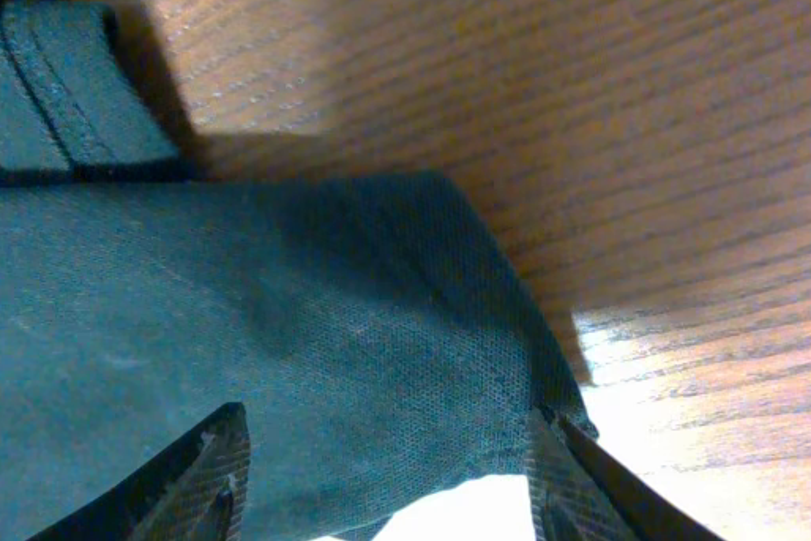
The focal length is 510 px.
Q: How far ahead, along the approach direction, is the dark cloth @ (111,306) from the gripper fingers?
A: About 32 millimetres.
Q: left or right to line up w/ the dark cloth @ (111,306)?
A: Left.
